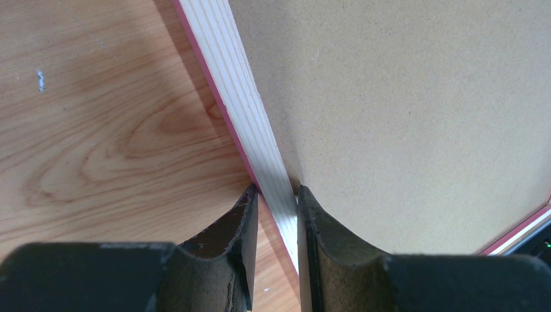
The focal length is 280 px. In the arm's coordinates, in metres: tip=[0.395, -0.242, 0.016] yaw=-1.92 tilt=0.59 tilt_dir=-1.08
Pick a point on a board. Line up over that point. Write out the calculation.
Board: pixel (403, 117)
Where the gripper would land: (277, 191)
Gap right in the picture ≈ 0.079 m
Gap up in the picture ≈ 0.032 m
Picture right, in the arm's axes = (cos(yaw), sin(yaw)) = (cos(-1.92), sin(-1.92)) = (-0.342, -0.940)
Picture up, in the arm's axes = (-sin(yaw), cos(yaw)) = (0.940, -0.342)
Move = gap right * picture right + gap up * picture up = 0.079 * (-0.342, -0.940) + 0.032 * (0.940, -0.342) = (0.003, -0.085) m
Target = tip + move = (0.395, -0.242) + (0.003, -0.085) = (0.398, -0.327) m
Length of the move = sqrt(0.003^2 + (-0.085)^2) = 0.085 m
Lined up to begin with (within 0.02 m)? 0.085 >= 0.02, so no
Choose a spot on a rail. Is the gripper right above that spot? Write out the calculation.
Rail: pixel (240, 97)
Where the gripper would land: (277, 191)
Gap right in the picture ≈ -0.019 m
Gap up in the picture ≈ 0.053 m
Picture right, in the arm's axes = (cos(yaw), sin(yaw)) = (cos(-1.92), sin(-1.92)) = (-0.342, -0.940)
Picture up, in the arm's axes = (-sin(yaw), cos(yaw)) = (0.940, -0.342)
Move = gap right * picture right + gap up * picture up = -0.019 * (-0.342, -0.940) + 0.053 * (0.940, -0.342) = (0.056, 0.000) m
Target = tip + move = (0.395, -0.242) + (0.056, 0.000) = (0.451, -0.242) m
Length of the move = sqrt(0.056^2 + 0.000^2) = 0.056 m
Lined up (within 0.02 m)? 0.056 >= 0.02, so no
